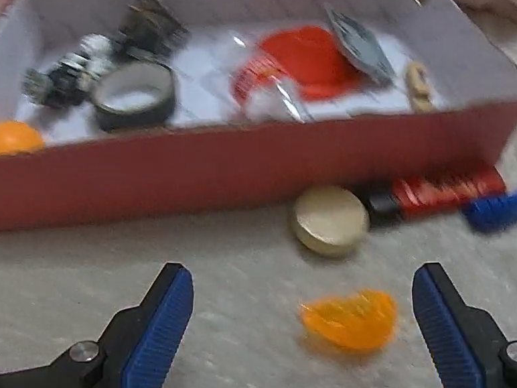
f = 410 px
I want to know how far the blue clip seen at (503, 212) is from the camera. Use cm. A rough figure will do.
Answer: 19 centimeters
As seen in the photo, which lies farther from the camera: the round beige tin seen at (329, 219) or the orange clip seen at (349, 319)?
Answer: the round beige tin
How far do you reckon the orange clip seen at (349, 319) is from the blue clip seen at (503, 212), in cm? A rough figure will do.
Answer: 10 centimeters
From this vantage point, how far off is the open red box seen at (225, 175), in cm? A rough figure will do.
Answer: 16 centimeters
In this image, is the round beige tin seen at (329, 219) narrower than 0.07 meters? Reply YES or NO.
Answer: YES
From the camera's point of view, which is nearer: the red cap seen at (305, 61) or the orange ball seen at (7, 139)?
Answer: the orange ball
